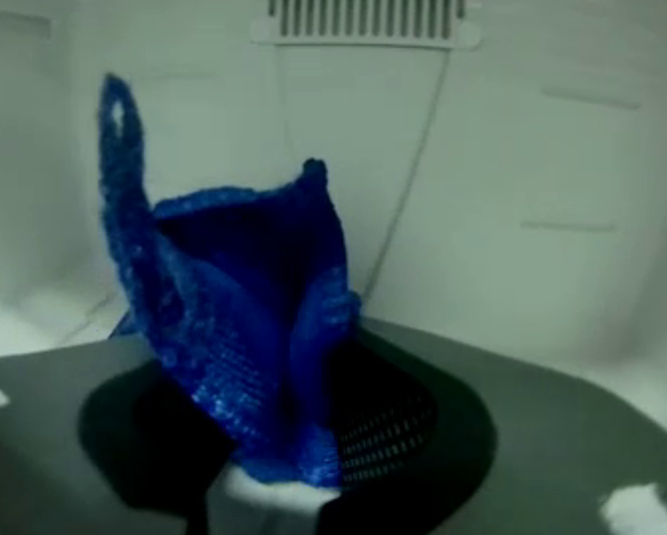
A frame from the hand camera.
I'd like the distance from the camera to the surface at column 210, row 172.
I'd estimate 14.0 cm.
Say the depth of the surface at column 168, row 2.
Approximately 9.7 cm.
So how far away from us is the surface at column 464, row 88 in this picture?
The surface at column 464, row 88 sits about 10.8 cm away.
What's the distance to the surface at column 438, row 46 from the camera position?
10.0 cm.
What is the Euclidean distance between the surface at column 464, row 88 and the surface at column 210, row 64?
approx 11.9 cm
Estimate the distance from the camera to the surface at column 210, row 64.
Maybe 11.3 cm.
